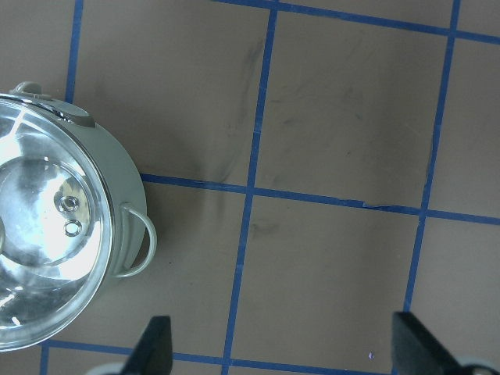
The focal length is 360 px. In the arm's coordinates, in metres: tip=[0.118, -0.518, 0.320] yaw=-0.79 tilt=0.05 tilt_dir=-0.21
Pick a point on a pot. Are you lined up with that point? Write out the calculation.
Pot: pixel (73, 219)
Going straight down, the gripper lands at: (251, 216)
Error right in the picture ~ -0.192 m
Error up in the picture ~ 0.013 m
Picture right, in the arm's axes = (cos(yaw), sin(yaw)) = (cos(-0.79), sin(-0.79)) = (0.704, -0.710)
Picture up, in the arm's axes = (-sin(yaw), cos(yaw)) = (0.710, 0.704)
Move = error right * picture right + error up * picture up = -0.192 * (0.704, -0.710) + 0.013 * (0.710, 0.704) = (-0.126, 0.145) m
Target = tip + move = (0.118, -0.518) + (-0.126, 0.145) = (-0.008, -0.373) m
Length of the move = sqrt((-0.126)**2 + 0.145**2) = 0.192 m
Lined up (within 0.02 m)? 0.192 >= 0.02, so no
